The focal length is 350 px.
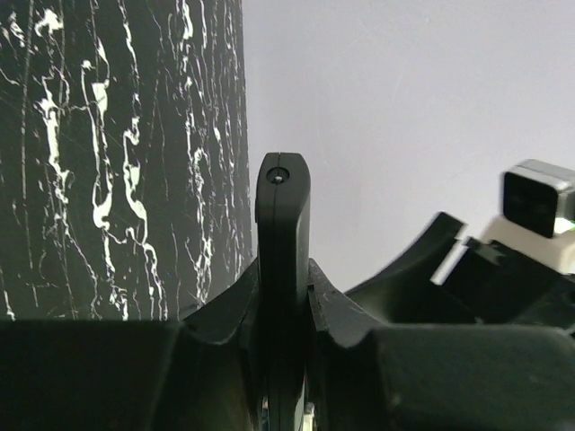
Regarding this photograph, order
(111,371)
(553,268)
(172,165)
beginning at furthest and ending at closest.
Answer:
(172,165) → (553,268) → (111,371)

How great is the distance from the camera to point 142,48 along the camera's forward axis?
0.276 metres

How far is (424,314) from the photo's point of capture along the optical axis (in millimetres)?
263

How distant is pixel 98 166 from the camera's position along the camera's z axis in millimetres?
223

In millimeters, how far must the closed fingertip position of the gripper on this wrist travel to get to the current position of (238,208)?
440

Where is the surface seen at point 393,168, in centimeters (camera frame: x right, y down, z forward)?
(20.7, -10.0, 69.6)

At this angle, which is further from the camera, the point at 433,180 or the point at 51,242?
the point at 433,180

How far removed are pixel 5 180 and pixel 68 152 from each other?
44 millimetres

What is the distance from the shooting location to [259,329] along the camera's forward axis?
94 millimetres

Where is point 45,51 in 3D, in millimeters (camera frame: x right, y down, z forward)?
(-127, -87, 180)

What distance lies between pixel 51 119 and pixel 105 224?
0.074m

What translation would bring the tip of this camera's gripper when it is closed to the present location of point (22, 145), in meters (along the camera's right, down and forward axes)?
(-0.127, -0.055, 0.018)

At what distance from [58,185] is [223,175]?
311 mm

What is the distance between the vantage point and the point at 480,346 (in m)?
0.033

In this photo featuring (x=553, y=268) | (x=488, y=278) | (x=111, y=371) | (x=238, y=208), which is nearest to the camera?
(x=111, y=371)

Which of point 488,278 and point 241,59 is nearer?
point 488,278

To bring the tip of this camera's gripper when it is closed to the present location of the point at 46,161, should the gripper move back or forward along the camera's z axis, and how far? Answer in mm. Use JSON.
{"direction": "forward", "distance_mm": 32}

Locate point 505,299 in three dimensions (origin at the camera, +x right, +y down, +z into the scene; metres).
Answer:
(0.141, 0.052, 0.225)

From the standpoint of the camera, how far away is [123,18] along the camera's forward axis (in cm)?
24.9

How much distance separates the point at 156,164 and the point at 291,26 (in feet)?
1.595

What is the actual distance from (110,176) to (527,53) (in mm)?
731

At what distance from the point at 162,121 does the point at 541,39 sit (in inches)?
27.05

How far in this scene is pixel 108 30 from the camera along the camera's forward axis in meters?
0.232

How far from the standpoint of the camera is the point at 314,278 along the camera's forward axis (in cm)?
11.5

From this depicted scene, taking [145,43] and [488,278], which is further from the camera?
[145,43]

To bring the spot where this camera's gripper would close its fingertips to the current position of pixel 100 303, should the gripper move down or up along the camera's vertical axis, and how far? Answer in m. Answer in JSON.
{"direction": "down", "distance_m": 0.036}

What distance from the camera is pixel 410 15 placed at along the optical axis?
24.90 inches
